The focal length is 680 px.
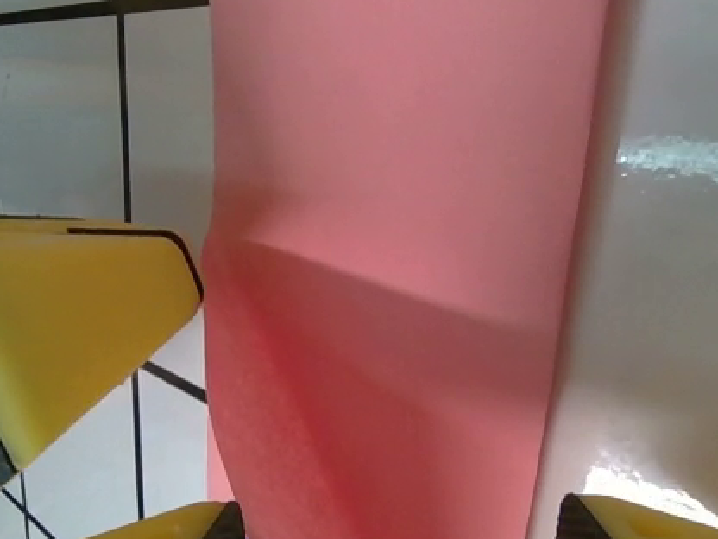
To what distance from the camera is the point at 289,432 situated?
161mm

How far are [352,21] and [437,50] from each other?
21 mm

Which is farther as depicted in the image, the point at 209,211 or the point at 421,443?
the point at 209,211

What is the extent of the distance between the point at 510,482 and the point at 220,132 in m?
0.102

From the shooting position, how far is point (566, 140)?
0.104 meters

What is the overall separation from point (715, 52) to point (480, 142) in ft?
0.125

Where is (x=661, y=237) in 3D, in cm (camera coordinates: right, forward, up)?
(4.3, 9.6, 0.5)

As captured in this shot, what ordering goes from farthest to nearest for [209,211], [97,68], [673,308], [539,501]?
[97,68]
[209,211]
[539,501]
[673,308]

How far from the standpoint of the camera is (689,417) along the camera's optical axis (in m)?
0.096

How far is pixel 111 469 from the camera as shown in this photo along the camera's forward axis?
23.2 cm

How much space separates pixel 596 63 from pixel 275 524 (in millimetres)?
130

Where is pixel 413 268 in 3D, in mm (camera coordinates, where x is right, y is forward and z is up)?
(10, 127, 0)

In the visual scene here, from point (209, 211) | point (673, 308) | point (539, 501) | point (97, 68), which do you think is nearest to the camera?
point (673, 308)

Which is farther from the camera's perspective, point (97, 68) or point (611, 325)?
point (97, 68)

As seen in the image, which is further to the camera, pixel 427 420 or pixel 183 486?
pixel 183 486

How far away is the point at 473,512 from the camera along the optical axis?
4.93 inches

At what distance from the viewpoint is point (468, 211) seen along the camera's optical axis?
118mm

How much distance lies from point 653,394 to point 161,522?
7.1 cm

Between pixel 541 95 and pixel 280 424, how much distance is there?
3.84 inches

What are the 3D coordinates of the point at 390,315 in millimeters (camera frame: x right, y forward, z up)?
(6, 132, -9)

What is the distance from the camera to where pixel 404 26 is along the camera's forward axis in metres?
0.121

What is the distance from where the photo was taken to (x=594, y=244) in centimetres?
10.3

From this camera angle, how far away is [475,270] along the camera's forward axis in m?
0.118
